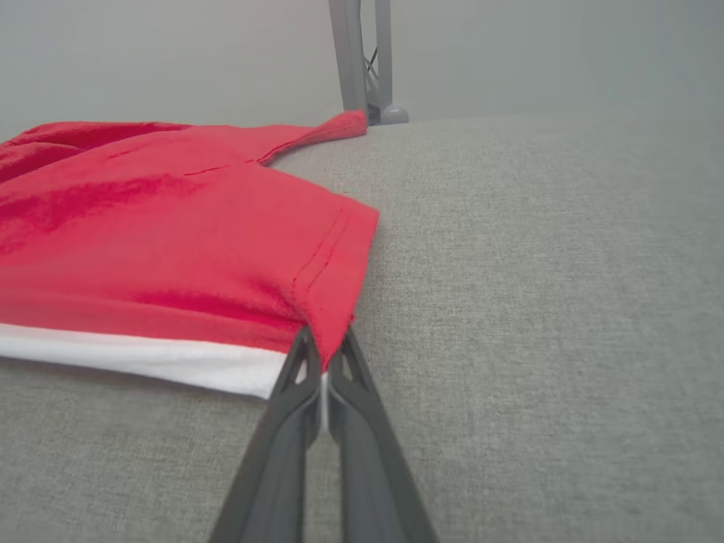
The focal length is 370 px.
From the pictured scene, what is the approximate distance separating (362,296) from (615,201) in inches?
5.12

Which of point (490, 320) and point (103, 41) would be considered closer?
point (490, 320)

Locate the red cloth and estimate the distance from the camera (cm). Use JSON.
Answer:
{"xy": [139, 250], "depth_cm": 17.5}

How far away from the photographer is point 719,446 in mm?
113

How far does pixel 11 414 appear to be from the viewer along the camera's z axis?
13.5cm

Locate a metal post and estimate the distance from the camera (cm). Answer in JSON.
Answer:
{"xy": [357, 62], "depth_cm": 49.1}

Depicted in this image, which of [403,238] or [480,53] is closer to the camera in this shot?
[403,238]

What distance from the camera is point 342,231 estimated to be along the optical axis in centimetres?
17.2

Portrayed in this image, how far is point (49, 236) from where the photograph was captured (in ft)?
0.67

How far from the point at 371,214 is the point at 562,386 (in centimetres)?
10.8

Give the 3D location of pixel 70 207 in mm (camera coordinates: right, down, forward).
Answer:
(-182, -41, 215)

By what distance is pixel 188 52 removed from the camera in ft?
1.56

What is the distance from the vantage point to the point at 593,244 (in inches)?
6.77

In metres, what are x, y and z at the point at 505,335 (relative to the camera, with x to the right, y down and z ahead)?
(0.053, 0.024, 0.144)

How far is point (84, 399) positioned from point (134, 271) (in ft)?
0.19

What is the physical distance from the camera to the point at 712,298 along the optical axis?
0.487ft

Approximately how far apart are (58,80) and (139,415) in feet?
2.00

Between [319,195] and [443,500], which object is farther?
[319,195]

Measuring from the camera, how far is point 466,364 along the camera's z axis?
13.7 centimetres
